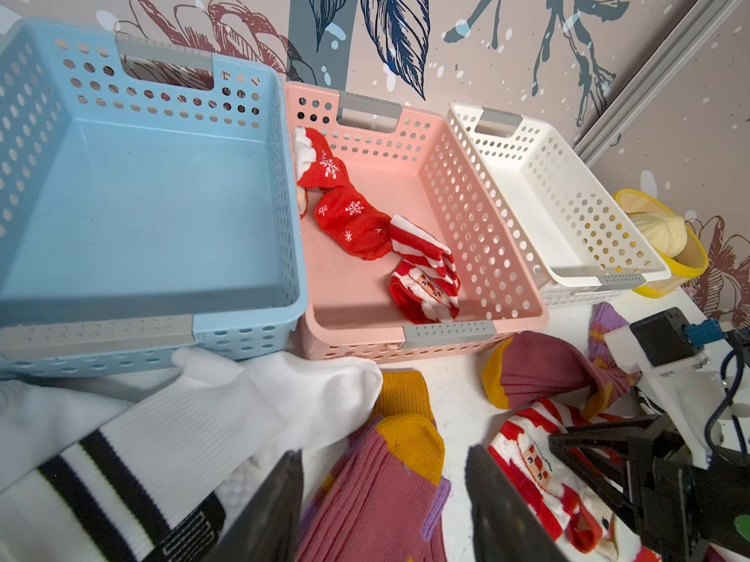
Which way does the maroon sock located at 371,503 slide in the picture if it's pulled toward the white black-striped sock located at 134,445, left or right?
A) left
B) right
-> A
Suppose the maroon sock located at 371,503 and the white black-striped sock located at 134,445 swapped spots. In the image, which side of the maroon sock located at 371,503 would the white black-striped sock located at 134,445 then be on: right or left?
A) left
B) right
-> B
